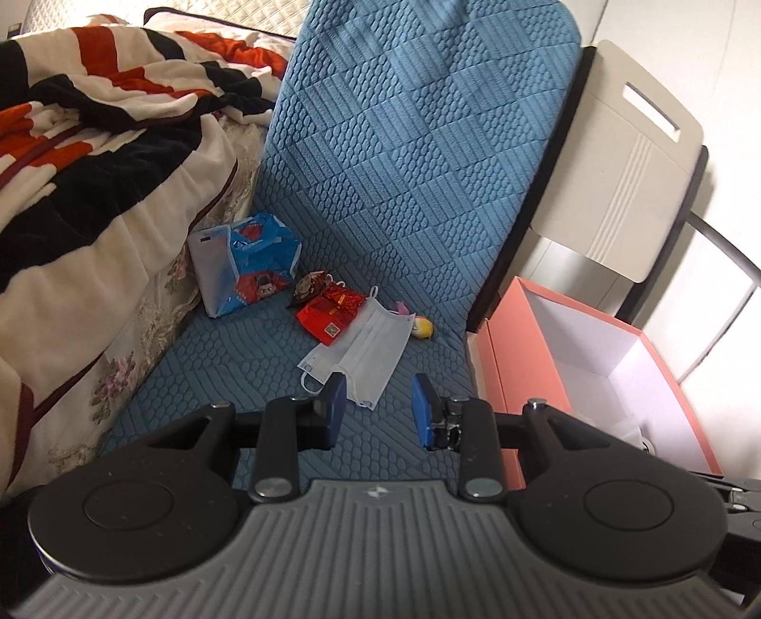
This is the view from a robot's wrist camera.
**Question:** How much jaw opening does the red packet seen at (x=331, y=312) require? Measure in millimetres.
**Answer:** 60 millimetres.

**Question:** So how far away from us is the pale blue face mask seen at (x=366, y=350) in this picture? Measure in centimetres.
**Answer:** 47 centimetres.

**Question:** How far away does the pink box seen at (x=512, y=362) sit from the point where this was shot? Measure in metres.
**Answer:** 0.45 metres.

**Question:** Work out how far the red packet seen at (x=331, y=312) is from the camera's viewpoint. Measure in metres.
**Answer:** 0.49 metres.

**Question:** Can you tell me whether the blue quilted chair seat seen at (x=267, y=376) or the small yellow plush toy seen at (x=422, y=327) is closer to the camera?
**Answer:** The blue quilted chair seat.

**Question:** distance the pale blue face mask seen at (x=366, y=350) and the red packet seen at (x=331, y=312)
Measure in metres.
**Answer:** 0.07 metres.

